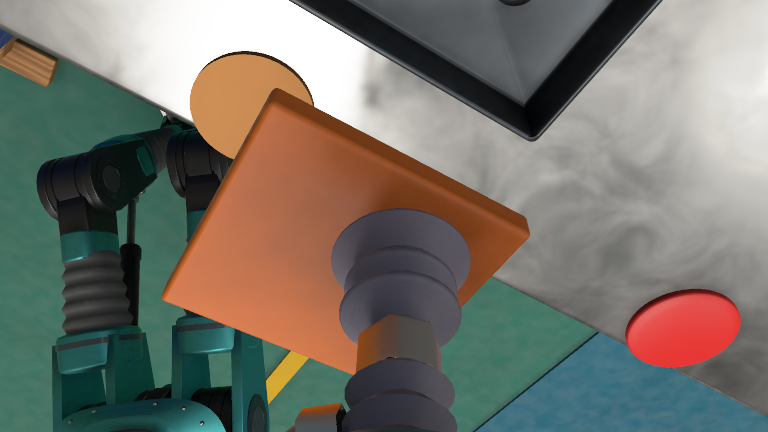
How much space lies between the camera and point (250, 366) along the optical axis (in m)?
0.904

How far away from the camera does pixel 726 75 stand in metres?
0.408

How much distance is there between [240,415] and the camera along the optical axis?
2.811 feet

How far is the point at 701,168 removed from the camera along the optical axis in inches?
17.75

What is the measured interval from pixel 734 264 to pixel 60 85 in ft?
4.313

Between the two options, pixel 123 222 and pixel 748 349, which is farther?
pixel 123 222

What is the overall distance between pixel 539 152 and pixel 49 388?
6.565ft

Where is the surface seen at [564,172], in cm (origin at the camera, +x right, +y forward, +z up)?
(12.4, 45.6, 3.0)

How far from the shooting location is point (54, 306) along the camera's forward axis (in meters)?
1.784

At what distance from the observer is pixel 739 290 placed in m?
0.520

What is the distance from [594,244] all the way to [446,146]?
14.3cm

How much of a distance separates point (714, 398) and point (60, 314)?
1.871 m

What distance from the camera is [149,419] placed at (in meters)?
0.820

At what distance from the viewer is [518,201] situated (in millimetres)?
472

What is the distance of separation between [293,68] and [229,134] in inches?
2.54

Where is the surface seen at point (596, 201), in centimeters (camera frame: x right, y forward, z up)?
(15.1, 47.0, 1.0)

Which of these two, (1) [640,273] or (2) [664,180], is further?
(1) [640,273]

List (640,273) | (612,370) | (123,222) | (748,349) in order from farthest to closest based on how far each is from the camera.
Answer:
(612,370) > (123,222) > (748,349) > (640,273)

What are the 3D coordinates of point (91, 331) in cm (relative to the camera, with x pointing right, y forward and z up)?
(-40.3, 91.2, -15.9)

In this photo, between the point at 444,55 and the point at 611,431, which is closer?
the point at 444,55

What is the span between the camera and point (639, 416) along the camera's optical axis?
2001 mm

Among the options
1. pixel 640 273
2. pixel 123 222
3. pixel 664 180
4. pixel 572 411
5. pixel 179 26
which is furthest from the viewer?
pixel 572 411

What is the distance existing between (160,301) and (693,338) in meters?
1.490
